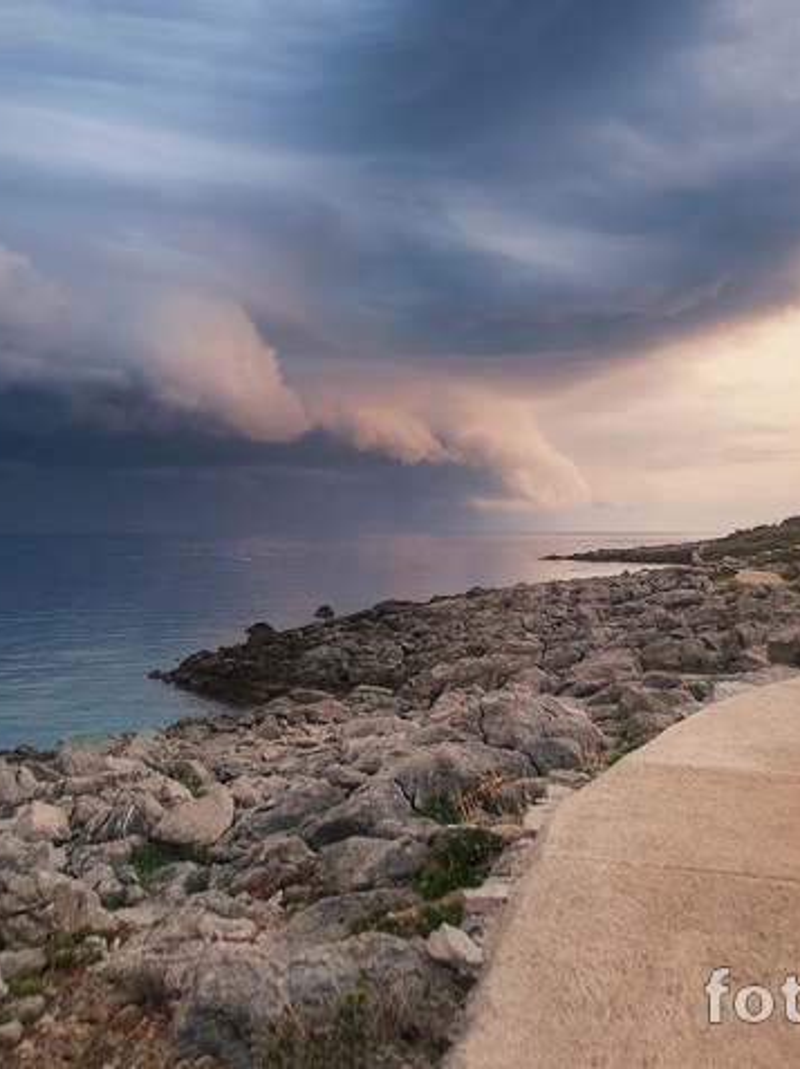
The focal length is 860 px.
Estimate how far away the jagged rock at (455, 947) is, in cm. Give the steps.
Edges: (428, 936), (484, 962)
Physical span ≈ 38.9 cm
Apparent span = sqrt((484 - 428)^2 + (962 - 936)^2) = 62 px
Depth = focal length * physical span / apparent span = 860 * 38.9 / 62 = 539.6 cm
